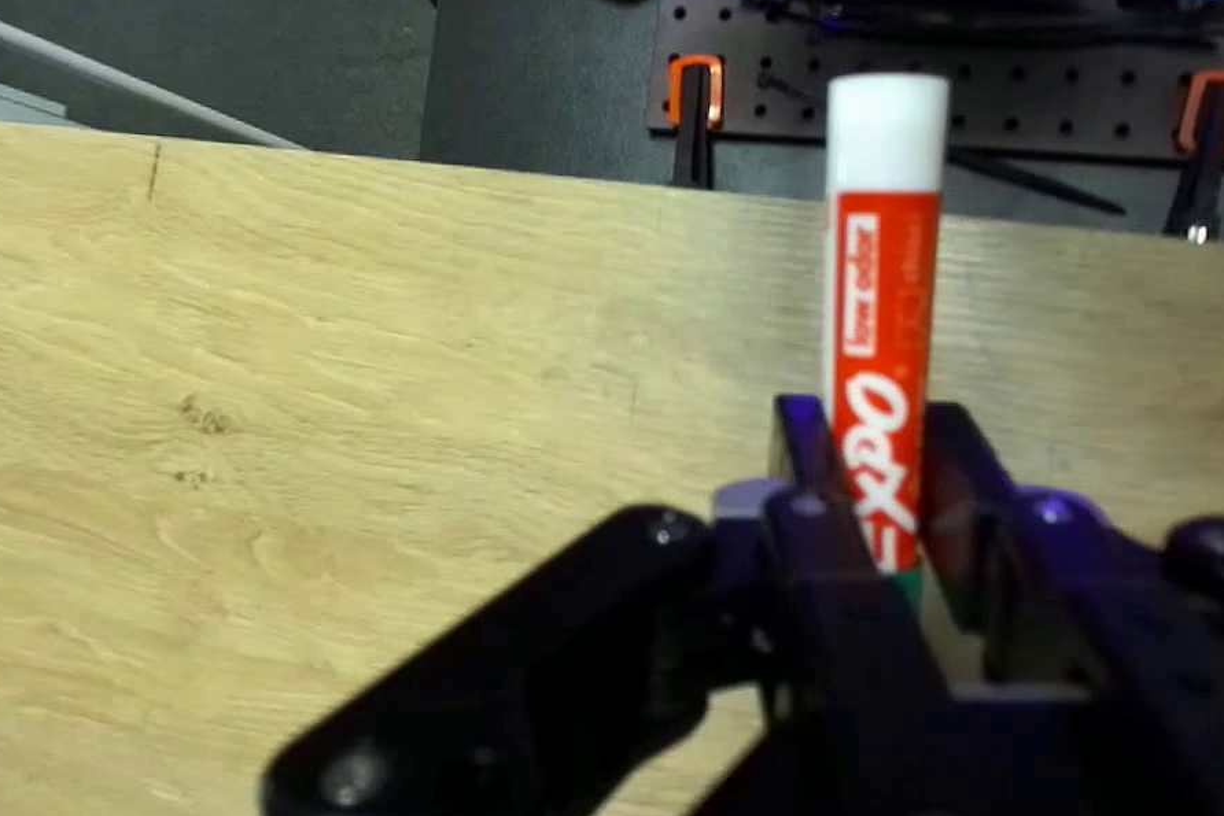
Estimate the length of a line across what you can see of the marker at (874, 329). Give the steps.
Actual span ≈ 1.6 cm
Edge pixels: (832, 327), (931, 332)
Span in pixels = √((931 - 832)² + (332 - 327)²) = 99 px
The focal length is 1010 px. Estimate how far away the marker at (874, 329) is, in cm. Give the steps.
Depth = focal length × actual span / span in pixels = 1010 × 1.6 / 99 = 16.3 cm
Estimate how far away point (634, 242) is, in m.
0.376
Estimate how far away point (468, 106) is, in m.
0.574
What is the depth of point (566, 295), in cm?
38.1
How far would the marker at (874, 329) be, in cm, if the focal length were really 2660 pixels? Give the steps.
Depth = focal length × actual span / span in pixels = 2660 × 1.6 / 99 = 43.0 cm
